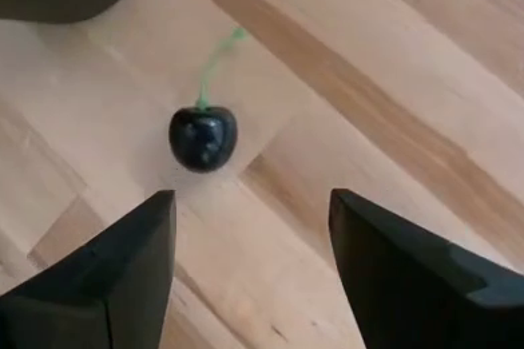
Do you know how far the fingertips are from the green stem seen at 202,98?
About 6.9 cm.

